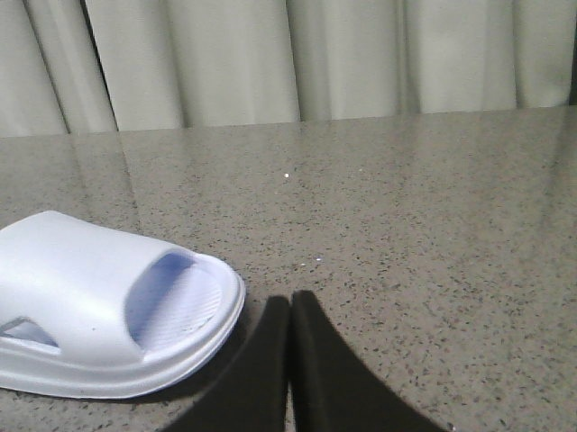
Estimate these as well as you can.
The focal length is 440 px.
camera-nearest of point (x=243, y=130) and point (x=538, y=273): point (x=538, y=273)
camera-nearest of point (x=268, y=106) and point (x=473, y=277): point (x=473, y=277)
camera-nearest of point (x=178, y=310) and point (x=103, y=198): point (x=178, y=310)
point (x=212, y=311) depth value: 22 cm
